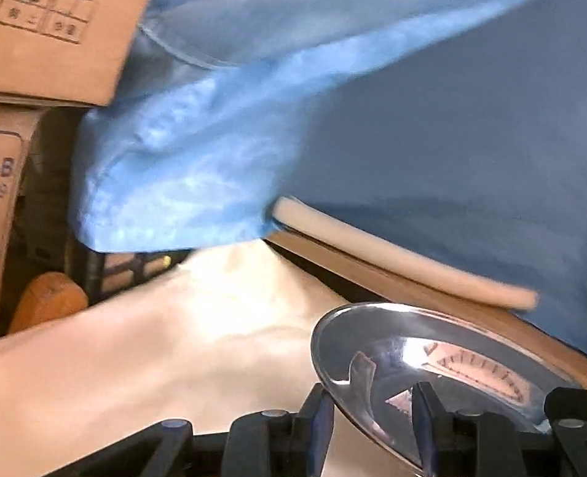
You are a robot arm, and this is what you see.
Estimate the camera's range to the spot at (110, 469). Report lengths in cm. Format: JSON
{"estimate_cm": 7.8}

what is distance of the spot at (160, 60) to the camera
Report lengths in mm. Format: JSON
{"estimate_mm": 198}

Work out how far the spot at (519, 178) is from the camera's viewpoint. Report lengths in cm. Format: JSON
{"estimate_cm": 34.9}

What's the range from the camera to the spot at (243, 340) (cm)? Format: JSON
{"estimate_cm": 32.6}

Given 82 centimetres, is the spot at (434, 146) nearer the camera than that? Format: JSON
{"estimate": true}

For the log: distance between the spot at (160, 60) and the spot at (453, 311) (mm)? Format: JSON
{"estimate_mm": 271}

